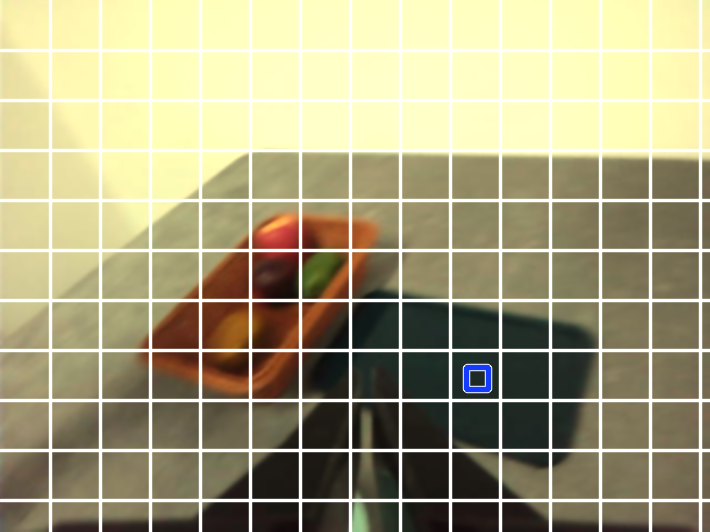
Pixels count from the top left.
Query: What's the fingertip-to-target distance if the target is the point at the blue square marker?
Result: 0.399 metres
